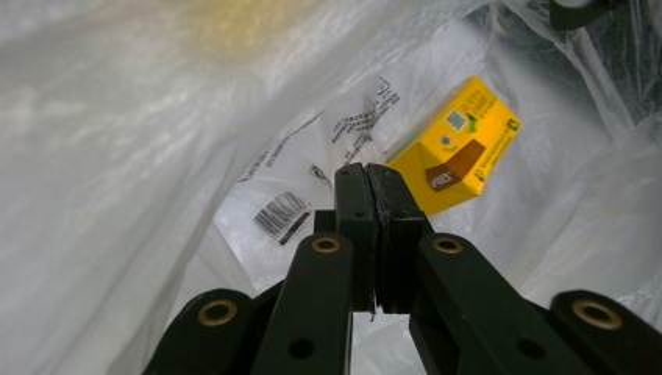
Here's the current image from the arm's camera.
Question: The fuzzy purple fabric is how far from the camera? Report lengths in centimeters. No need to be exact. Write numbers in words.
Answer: not visible

